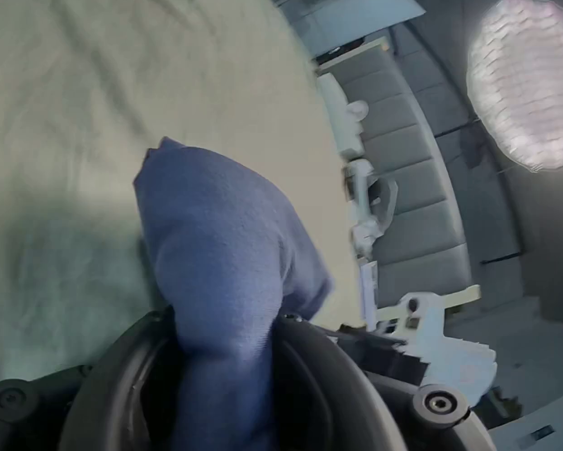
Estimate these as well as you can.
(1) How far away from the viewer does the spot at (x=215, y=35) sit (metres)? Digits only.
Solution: 0.237
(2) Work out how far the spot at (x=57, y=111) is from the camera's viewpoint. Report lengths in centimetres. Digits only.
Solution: 7.9
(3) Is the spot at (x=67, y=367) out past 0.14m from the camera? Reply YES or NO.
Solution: NO
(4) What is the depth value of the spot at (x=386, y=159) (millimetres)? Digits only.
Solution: 916
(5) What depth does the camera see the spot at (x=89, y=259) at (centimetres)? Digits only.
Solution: 8.9
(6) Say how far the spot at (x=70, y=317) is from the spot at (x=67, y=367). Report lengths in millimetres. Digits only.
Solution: 22
